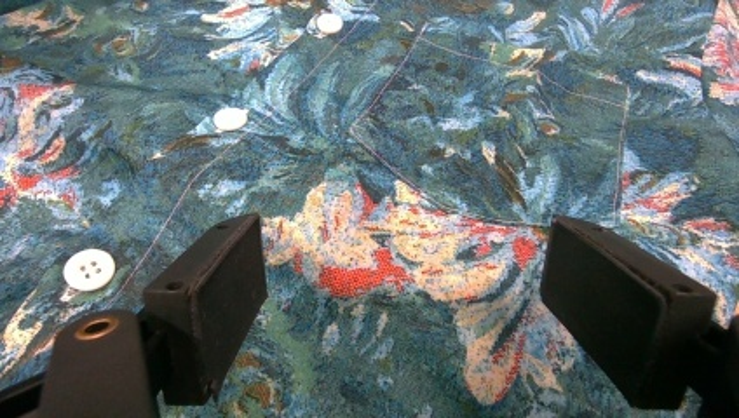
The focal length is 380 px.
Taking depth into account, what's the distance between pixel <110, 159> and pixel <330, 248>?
96 millimeters

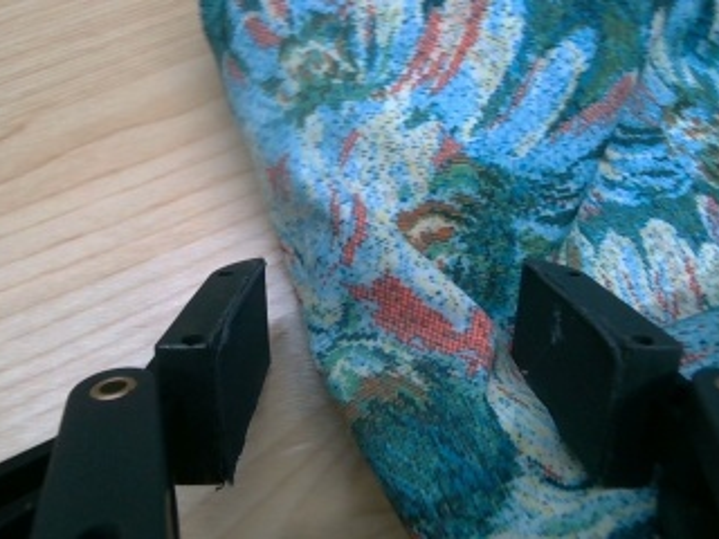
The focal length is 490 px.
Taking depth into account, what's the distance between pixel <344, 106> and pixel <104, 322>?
72 millimeters

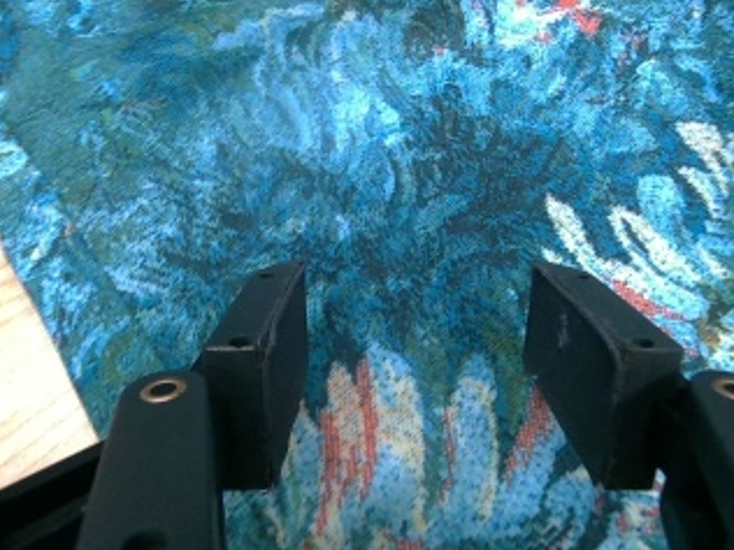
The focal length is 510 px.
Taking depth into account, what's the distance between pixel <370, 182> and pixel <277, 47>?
48 millimeters

